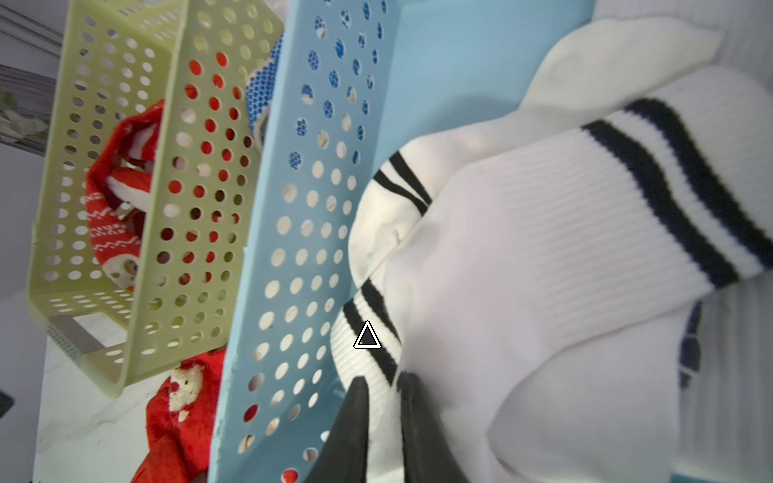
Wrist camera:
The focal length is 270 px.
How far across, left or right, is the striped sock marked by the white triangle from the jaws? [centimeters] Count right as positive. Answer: -0.9
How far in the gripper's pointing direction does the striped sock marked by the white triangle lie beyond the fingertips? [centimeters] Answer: 4.6
